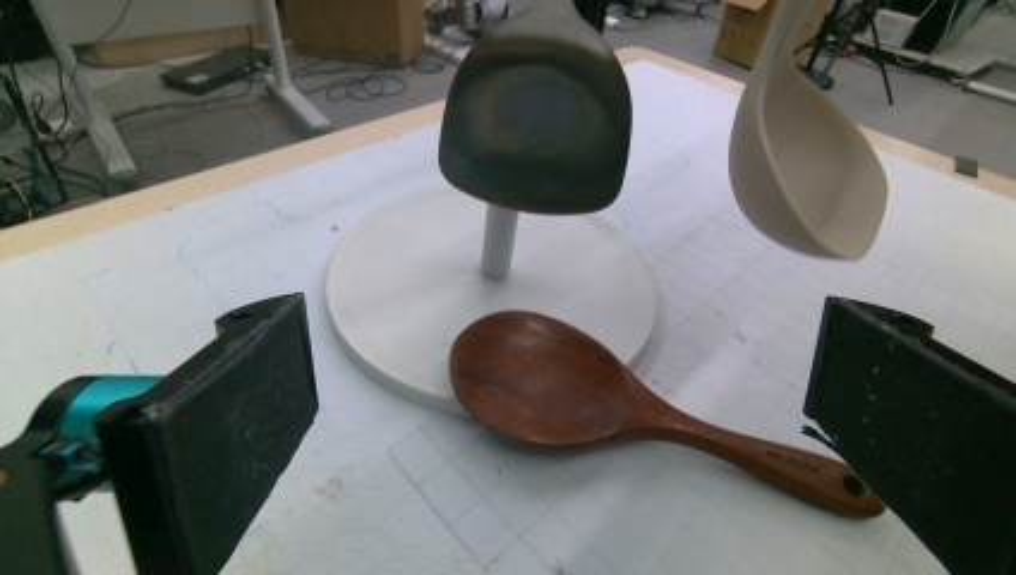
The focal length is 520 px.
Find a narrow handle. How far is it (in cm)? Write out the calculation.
Position in the image: (808, 475)
Edges: (661, 412), (883, 507)
Apparent span = sqrt((883 - 661)^2 + (507 - 412)^2) = 241 px
Physical span: about 10.7 cm
Depth = focal length * physical span / apparent span = 520 * 10.7 / 241 = 23.1 cm
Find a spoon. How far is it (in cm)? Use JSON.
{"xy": [540, 382], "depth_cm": 26.3}
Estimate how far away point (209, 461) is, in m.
0.062
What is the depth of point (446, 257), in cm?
34.3
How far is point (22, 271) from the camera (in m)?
0.319
